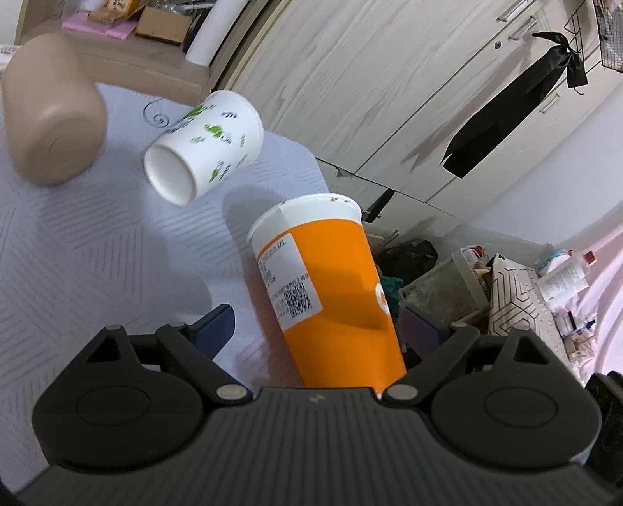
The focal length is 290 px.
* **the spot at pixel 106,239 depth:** 0.150 meters
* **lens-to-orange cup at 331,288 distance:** 0.157 meters
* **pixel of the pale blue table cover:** 78,249
